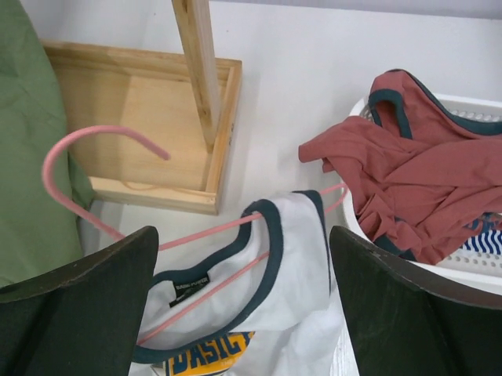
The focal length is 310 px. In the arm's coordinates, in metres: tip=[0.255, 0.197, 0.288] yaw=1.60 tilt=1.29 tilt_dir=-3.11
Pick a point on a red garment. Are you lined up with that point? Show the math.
Red garment: at (420, 179)
Where the gripper would land if lowered vertically: (246, 282)
Gap right in the picture: about 0.230 m
Gap up in the picture: about 0.133 m
Picture right, in the arm's axes = (cos(yaw), sin(yaw)) = (cos(1.60), sin(1.60)) = (-0.029, 1.000)
Picture up, in the arm's axes = (-sin(yaw), cos(yaw)) = (-1.000, -0.029)
Move = gap right * picture right + gap up * picture up = 0.230 * (-0.029, 1.000) + 0.133 * (-1.000, -0.029) = (-0.140, 0.226) m
Target = tip + move = (0.255, 0.197) + (-0.140, 0.226) = (0.115, 0.423) m
Distance to move = sqrt((-0.140)^2 + 0.226^2) = 0.266 m
Lined up (within 0.02 m)? 0.266 >= 0.02, so no
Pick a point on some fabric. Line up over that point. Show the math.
Fabric: at (39, 236)
Where the gripper would land if lowered vertically: (246, 282)
Gap right in the picture: about -0.243 m
Gap up in the picture: about 0.053 m
Picture right, in the arm's axes = (cos(yaw), sin(yaw)) = (cos(1.60), sin(1.60)) = (-0.029, 1.000)
Picture up, in the arm's axes = (-sin(yaw), cos(yaw)) = (-1.000, -0.029)
Move = gap right * picture right + gap up * picture up = -0.243 * (-0.029, 1.000) + 0.053 * (-1.000, -0.029) = (-0.046, -0.245) m
Target = tip + move = (0.255, 0.197) + (-0.046, -0.245) = (0.209, -0.048) m
Distance to move = sqrt((-0.046)^2 + (-0.245)^2) = 0.249 m
Already lined up (within 0.02 m)? 0.249 >= 0.02, so no
